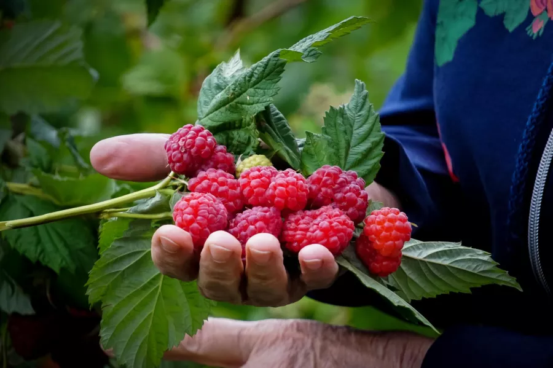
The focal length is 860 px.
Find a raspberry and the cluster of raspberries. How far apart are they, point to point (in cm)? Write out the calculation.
Raspberry: at (317, 230), depth ≈ 33.3 cm
Cluster of raspberries: at (272, 201), depth ≈ 33.8 cm
Difference across the image ≈ 2.1 cm
Depth difference = 33.8 - 33.3 = 0.5 cm
Straight-line distance = sqrt(difference across the image^2 + depth difference^2) = sqrt(2.1^2 + 0.5^2) = 2.2 cm
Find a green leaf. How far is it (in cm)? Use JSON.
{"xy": [258, 78], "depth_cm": 36.4}
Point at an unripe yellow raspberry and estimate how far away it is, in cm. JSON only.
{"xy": [252, 163], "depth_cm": 35.9}
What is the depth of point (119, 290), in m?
0.382
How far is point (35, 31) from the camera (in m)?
0.469
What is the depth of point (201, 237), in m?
0.331
